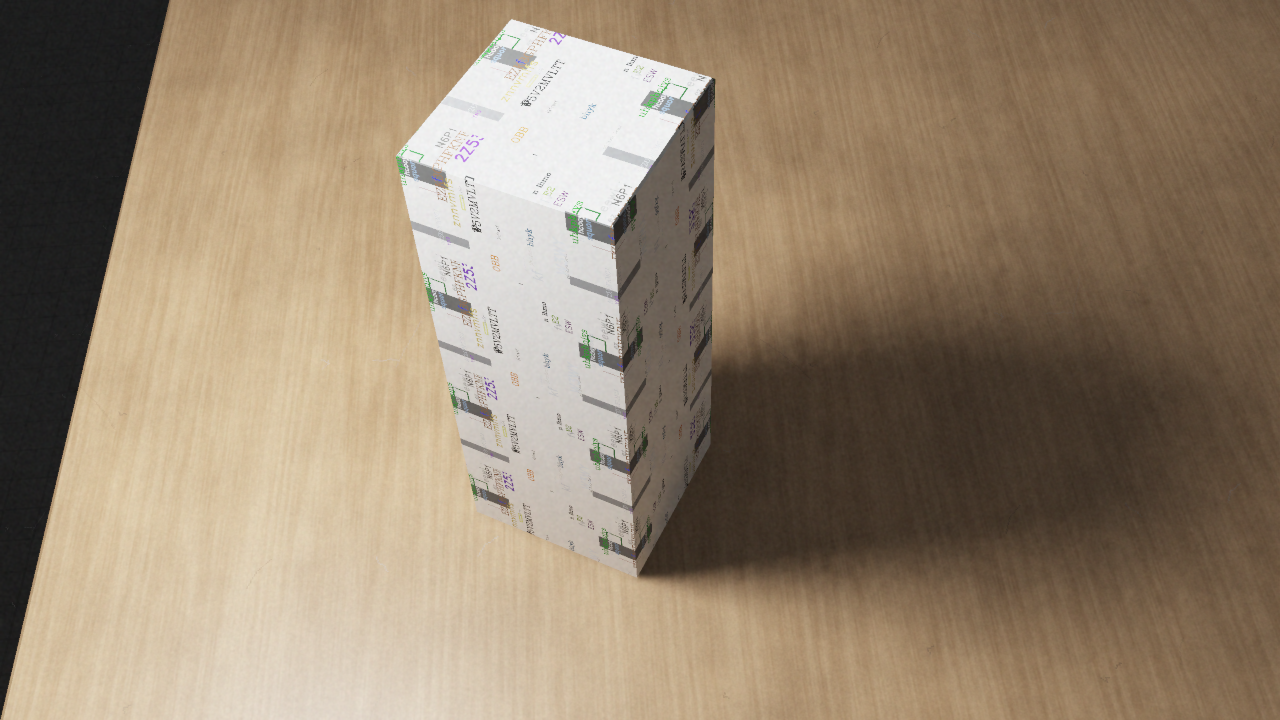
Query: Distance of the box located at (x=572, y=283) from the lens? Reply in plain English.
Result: In this image, the depth of the box located at (x=572, y=283) is roughly 409 mm.
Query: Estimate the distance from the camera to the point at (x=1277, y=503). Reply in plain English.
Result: Looking through the camera, the point at (x=1277, y=503) is about 543 mm away.
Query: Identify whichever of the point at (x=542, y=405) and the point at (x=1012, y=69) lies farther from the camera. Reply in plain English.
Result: Between the point at (x=1012, y=69) and the point at (x=542, y=405), the one that lies farther from the camera is the point at (x=1012, y=69).
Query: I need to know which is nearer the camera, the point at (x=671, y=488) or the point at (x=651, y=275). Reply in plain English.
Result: For the point at (x=671, y=488) versus the point at (x=651, y=275), closer to the camera is the point at (x=651, y=275).
